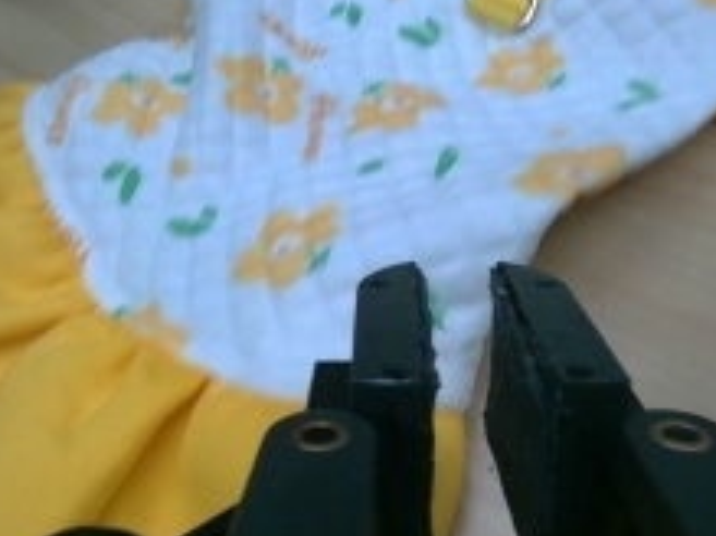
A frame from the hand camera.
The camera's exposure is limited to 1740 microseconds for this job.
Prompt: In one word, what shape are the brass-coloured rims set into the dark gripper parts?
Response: Round

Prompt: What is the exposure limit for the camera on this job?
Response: The camera's exposure is limited to 1740 microseconds.

Prompt: Between the surface at (704, 302) and the surface at (24, 285), which is nearer the lens?
Response: The surface at (704, 302).

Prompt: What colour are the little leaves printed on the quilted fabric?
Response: The little leaves are green.

Prompt: Where along the depth axis is the surface at (521, 76), counting from the camera? Use mm.
Response: About 220 mm.

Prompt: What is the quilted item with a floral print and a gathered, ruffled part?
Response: It looks like a small dress, perhaps for a pet or a doll.

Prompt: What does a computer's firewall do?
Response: Filters network traffic to block unwanted connections

